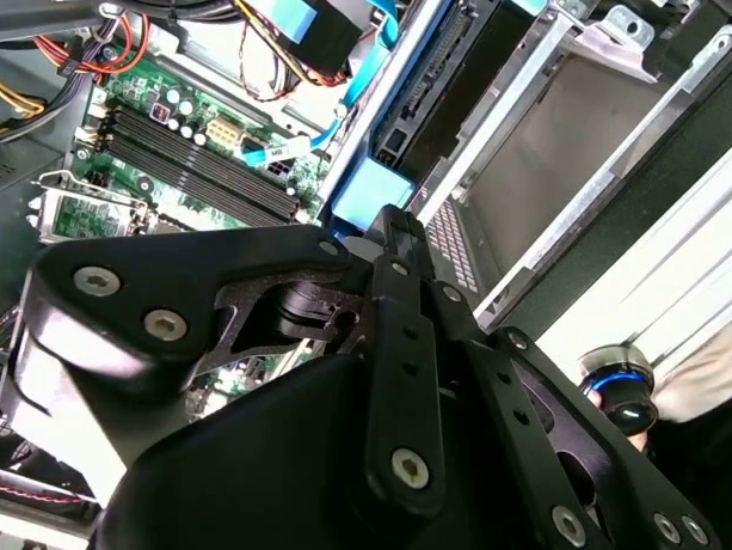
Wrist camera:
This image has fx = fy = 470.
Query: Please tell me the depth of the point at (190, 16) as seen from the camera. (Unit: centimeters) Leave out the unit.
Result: 24.1
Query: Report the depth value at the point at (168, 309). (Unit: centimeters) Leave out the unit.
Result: 7.5
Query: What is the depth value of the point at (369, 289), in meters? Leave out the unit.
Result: 0.112
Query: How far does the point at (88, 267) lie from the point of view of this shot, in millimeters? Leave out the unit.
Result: 74
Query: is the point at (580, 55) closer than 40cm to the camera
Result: yes
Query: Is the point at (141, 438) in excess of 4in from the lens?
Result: no
